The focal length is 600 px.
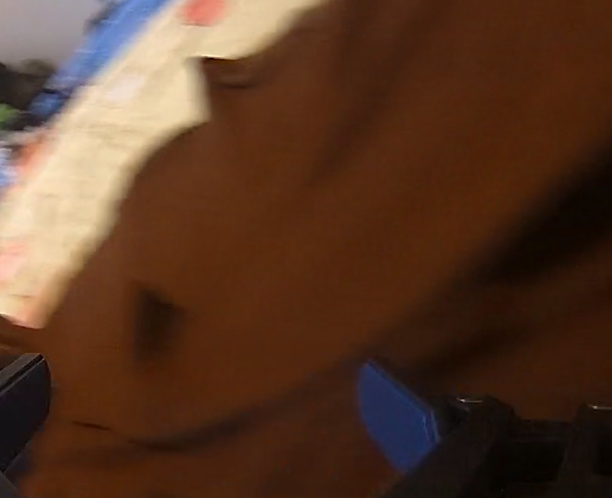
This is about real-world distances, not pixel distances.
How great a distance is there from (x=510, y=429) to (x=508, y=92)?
13.6 centimetres

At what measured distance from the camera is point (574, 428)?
0.278 feet

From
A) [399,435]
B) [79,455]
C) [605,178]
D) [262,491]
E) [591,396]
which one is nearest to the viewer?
[399,435]

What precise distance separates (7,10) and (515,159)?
118.50 inches

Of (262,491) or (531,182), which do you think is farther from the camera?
(262,491)

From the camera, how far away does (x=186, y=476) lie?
0.219 m

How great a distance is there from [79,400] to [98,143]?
1.167 ft

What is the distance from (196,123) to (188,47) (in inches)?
7.10

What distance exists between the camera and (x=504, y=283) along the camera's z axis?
0.528 ft

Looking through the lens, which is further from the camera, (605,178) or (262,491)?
(262,491)

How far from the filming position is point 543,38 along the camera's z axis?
0.188 metres

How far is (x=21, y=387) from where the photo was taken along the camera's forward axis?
111 mm

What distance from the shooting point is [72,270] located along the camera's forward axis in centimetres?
44.4

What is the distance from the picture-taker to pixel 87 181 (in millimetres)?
554

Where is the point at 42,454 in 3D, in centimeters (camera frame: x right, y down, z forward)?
(-15.7, 12.8, 32.6)

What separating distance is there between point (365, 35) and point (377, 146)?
8.4 cm

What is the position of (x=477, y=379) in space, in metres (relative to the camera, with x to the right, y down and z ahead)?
(0.047, 0.035, 0.156)

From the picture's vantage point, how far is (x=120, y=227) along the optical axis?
1.339 ft

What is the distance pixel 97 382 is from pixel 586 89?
11.11 inches

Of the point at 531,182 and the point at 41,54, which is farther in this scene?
the point at 41,54

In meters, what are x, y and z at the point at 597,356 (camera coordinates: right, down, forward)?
(0.072, 0.026, 0.133)

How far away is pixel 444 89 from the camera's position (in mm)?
219

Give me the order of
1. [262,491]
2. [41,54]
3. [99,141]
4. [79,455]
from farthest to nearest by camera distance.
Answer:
1. [41,54]
2. [99,141]
3. [79,455]
4. [262,491]
